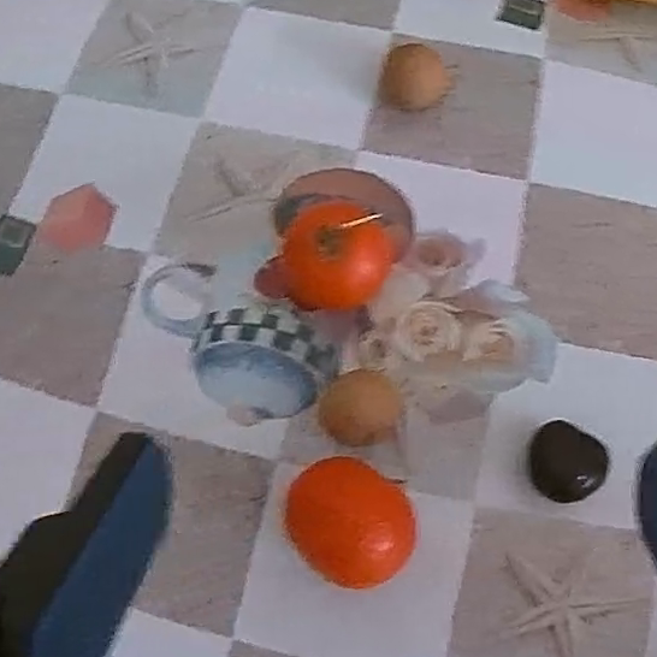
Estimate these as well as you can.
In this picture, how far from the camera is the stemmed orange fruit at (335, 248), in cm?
24 cm
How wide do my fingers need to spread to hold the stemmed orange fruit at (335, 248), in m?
0.04 m
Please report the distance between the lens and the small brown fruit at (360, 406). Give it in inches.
9 in
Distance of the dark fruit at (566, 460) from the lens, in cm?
22 cm
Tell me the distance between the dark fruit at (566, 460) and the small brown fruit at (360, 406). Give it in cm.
7 cm
